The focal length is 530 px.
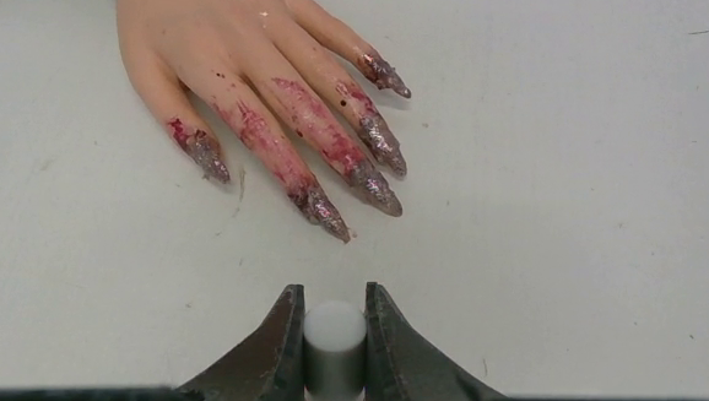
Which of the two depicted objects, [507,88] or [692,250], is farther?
[507,88]

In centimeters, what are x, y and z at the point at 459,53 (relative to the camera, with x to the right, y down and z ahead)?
(5.1, -7.2, 26.5)

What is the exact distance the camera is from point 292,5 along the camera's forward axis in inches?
9.26

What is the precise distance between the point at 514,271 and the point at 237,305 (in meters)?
0.111

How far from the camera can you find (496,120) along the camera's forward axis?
0.245 metres

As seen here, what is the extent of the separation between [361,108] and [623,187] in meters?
0.116

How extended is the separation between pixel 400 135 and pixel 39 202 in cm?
16.6

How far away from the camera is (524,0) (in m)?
0.281

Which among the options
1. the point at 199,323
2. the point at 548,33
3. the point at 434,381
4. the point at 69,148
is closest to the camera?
the point at 434,381

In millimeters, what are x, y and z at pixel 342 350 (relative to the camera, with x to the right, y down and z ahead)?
(-3, 33, 113)

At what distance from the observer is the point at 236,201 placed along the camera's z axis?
0.755 ft

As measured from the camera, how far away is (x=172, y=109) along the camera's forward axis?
232 millimetres

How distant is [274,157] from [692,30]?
21.5cm

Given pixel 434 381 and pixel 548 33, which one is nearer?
pixel 434 381

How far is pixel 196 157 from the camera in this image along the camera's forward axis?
0.227 m

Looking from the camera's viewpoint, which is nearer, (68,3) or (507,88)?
(507,88)

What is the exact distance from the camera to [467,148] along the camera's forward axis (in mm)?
238

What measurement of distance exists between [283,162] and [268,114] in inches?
0.84

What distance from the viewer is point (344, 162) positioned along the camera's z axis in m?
0.216

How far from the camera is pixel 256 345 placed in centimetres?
9.6

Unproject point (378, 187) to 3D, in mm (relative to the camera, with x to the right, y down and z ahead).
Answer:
(10, -5, 220)

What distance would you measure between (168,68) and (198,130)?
36mm

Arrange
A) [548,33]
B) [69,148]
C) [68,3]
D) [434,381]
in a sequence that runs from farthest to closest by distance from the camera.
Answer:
[68,3] > [548,33] > [69,148] > [434,381]
